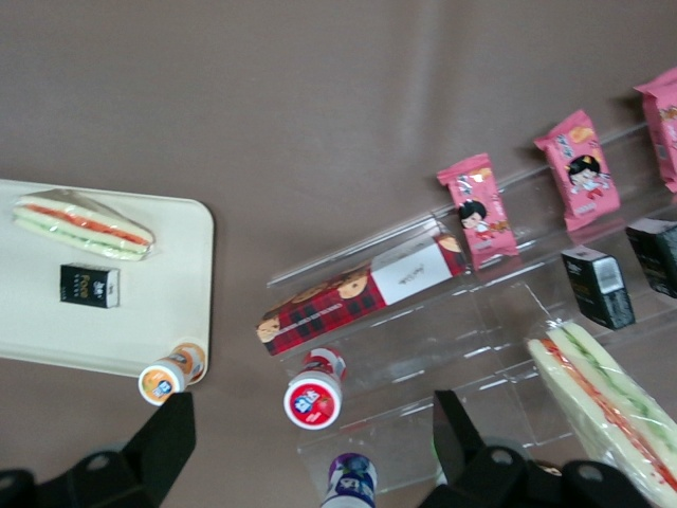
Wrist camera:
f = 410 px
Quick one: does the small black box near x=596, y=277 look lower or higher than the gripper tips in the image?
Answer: The small black box near x=596, y=277 is higher in the image.
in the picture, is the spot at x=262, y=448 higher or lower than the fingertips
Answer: The spot at x=262, y=448 is lower in the picture.
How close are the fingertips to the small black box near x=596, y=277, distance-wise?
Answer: The small black box near x=596, y=277 is 12.8 in away.
